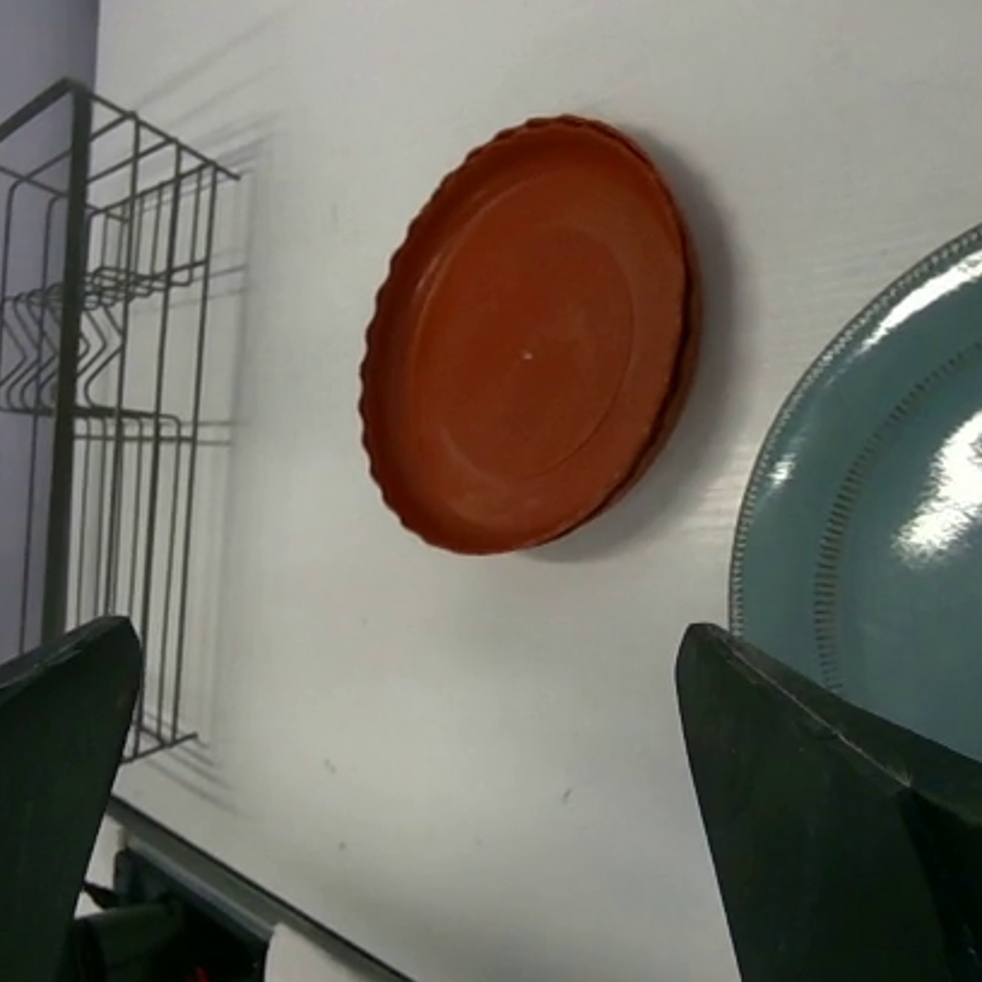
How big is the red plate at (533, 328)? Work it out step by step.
Real size ≈ 16.9 cm
Edge pixels: (520, 547), (539, 122)
Size in pixels = √((539 − 520)² + (547 − 122)²) = 425 px
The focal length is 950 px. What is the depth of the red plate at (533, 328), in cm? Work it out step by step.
Depth = focal length × real size / size in pixels = 950 × 16.9 / 425 = 37.8 cm
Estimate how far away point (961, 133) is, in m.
0.270
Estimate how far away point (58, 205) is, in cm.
82.2
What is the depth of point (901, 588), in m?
0.275
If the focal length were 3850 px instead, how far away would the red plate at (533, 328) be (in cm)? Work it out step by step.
Depth = focal length × real size / size in pixels = 3850 × 16.9 / 425 = 153.1 cm
